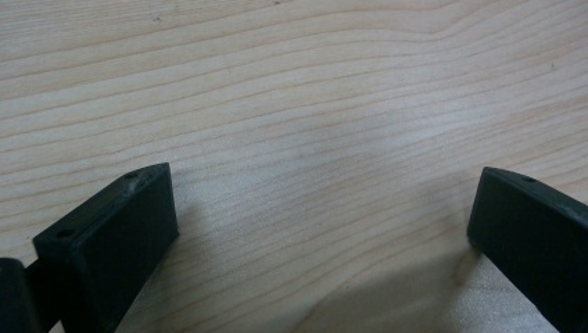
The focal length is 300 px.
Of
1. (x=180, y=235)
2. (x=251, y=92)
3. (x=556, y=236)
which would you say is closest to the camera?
(x=556, y=236)

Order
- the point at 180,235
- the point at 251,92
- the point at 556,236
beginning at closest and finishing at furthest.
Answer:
the point at 556,236 → the point at 180,235 → the point at 251,92

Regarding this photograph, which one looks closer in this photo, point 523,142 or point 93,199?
point 93,199

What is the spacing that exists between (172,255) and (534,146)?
5.22 inches

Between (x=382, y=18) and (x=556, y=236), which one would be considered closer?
(x=556, y=236)

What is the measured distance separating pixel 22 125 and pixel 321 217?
0.12 metres

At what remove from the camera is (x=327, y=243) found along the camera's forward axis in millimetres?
95

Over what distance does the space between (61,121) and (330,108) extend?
104mm

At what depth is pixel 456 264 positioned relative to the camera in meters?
0.09

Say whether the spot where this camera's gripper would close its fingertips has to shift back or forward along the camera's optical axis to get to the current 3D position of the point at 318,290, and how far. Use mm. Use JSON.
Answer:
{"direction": "back", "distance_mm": 24}

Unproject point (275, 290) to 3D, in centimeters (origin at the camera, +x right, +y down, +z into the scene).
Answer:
(-0.6, 3.7, 9.0)

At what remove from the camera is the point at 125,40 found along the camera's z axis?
13.2 cm

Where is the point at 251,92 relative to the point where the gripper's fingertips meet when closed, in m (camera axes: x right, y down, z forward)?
(-0.027, -0.037, 0.007)

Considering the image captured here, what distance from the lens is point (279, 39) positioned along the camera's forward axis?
0.13 metres

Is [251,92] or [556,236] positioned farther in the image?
[251,92]

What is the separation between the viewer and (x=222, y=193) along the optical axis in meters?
0.10

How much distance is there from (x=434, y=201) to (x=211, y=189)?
76mm

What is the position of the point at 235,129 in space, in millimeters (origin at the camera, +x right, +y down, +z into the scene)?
(-22, -14, 113)

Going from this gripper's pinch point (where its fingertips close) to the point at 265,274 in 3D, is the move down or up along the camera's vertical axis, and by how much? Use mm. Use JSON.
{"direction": "down", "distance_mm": 25}

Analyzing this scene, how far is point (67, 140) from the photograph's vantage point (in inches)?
4.38

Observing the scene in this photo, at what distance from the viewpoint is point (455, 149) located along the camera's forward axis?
110 mm

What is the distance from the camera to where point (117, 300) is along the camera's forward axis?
0.206 ft

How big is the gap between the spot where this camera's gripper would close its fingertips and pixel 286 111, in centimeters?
3.1

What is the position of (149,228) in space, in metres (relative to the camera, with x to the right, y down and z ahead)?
(-0.035, 0.015, 0.073)

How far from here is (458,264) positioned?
9.3cm

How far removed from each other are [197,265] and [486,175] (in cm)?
8.6
